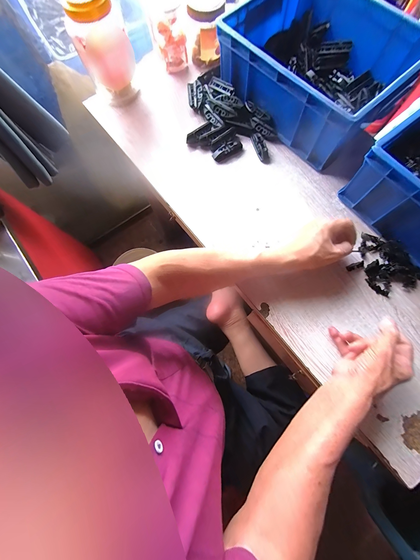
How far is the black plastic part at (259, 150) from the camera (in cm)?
48.4
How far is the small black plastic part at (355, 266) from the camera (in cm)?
42.2
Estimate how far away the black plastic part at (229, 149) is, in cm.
48.4
